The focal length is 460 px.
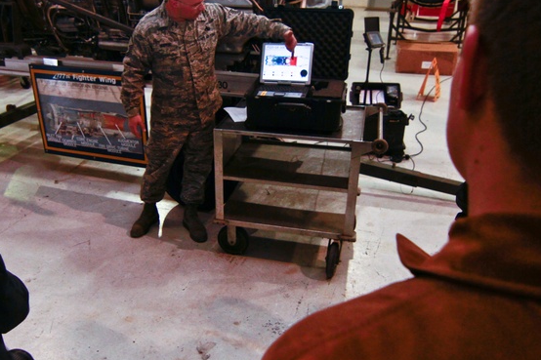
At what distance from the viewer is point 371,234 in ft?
10.3

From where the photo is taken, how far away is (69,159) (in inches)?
159

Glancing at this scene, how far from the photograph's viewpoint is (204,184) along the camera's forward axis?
297 centimetres

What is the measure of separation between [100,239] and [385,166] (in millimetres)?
2005

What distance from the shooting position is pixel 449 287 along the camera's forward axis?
50cm

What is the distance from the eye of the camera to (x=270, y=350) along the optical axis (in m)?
0.55

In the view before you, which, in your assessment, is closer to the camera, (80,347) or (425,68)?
(80,347)

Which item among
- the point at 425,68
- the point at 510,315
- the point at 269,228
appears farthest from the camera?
the point at 425,68

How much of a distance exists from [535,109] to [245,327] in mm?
2032

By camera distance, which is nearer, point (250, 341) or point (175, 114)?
point (250, 341)

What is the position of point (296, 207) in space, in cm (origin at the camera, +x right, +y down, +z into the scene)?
(17, 19, 334)

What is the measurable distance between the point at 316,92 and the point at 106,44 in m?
1.79

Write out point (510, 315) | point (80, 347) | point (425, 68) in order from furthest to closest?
point (425, 68)
point (80, 347)
point (510, 315)

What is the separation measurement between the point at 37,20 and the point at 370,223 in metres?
3.17

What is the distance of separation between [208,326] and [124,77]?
1518 millimetres

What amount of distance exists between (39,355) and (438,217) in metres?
2.65

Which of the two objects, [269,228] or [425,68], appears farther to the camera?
[425,68]

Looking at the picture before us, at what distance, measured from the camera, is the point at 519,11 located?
0.49 m

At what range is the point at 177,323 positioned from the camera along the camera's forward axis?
2302mm

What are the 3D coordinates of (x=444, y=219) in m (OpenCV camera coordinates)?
(1.21, 0.27, 3.35)

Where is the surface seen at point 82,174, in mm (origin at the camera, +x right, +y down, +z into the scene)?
(-1609, -51, 3787)

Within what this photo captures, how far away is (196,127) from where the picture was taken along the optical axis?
2.81 metres

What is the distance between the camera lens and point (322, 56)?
2987 mm
